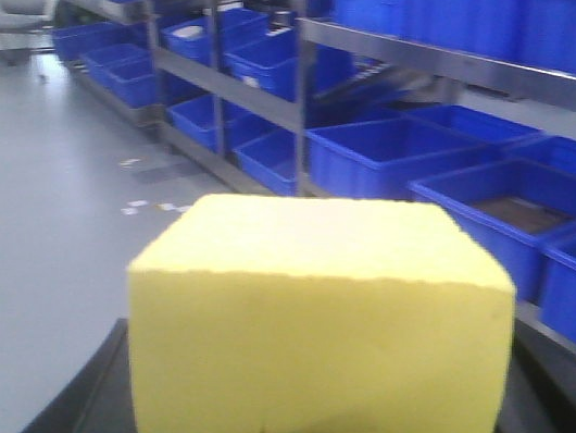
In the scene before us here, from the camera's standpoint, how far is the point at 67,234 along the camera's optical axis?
213.5 centimetres

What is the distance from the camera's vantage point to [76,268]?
1.929 metres

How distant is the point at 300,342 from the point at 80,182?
8.774 ft

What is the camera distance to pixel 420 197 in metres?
1.267

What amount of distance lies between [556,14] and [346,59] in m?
1.019

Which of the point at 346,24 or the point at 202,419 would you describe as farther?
the point at 346,24

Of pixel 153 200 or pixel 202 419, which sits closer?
pixel 202 419

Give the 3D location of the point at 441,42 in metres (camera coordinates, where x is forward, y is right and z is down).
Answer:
(1.294, 0.374, -0.423)

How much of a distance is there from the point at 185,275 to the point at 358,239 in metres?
0.029

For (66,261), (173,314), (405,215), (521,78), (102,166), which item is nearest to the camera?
(173,314)

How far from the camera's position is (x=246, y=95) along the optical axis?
2048mm

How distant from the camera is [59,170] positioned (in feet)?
8.830

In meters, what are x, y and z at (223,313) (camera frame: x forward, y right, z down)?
(0.077, -0.009, 0.014)

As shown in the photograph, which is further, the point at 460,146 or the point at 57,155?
the point at 57,155

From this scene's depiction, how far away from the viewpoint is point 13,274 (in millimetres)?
1894

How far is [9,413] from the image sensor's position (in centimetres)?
136.5

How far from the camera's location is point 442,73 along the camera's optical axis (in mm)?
1229

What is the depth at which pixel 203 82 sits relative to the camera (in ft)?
7.605

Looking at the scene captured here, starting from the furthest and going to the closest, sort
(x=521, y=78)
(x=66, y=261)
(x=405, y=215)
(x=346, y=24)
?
(x=66, y=261)
(x=346, y=24)
(x=521, y=78)
(x=405, y=215)

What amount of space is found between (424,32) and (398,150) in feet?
1.947

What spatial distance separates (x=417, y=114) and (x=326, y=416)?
1917mm

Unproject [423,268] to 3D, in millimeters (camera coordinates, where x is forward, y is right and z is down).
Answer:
(79, 20, 8)

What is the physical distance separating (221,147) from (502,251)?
1.493 meters
